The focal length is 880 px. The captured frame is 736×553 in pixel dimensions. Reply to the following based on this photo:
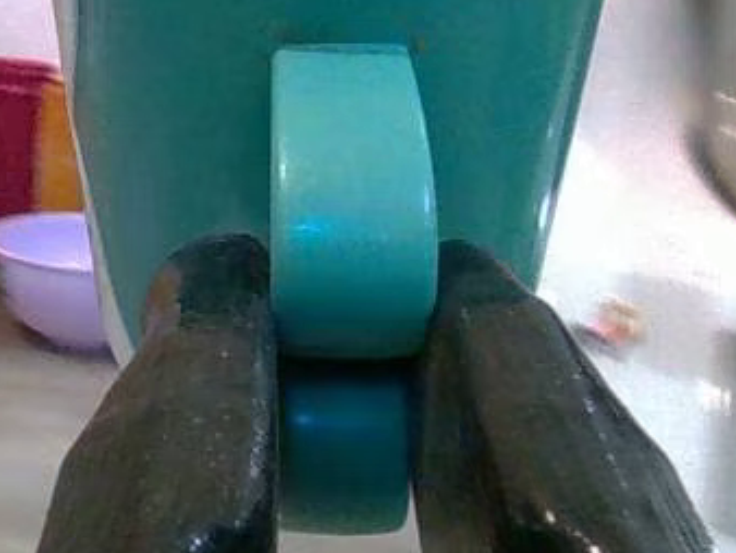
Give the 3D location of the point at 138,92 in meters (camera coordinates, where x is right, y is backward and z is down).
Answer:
(-0.028, -0.106, -0.023)

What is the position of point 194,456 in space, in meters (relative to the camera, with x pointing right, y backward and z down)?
(-0.012, -0.061, 0.012)

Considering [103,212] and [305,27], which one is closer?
[305,27]

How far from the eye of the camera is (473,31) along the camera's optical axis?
0.324ft

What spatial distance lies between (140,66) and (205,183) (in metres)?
0.016

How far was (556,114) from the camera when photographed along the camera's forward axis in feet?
0.396

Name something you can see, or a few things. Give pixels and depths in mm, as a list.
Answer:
- teal mug [347, 64]: 91 mm

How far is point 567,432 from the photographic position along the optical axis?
6.6 cm

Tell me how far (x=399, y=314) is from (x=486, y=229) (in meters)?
0.043

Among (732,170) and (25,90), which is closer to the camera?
(732,170)

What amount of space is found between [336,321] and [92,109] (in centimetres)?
5.7

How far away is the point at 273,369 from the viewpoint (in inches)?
2.92

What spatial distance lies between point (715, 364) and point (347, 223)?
0.347 m

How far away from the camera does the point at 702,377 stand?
390 mm

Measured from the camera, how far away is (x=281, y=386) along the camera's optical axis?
0.287ft

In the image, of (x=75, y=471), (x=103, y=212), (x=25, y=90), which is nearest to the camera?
(x=75, y=471)

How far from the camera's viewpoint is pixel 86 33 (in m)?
0.109

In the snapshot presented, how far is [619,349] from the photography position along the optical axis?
39.8cm
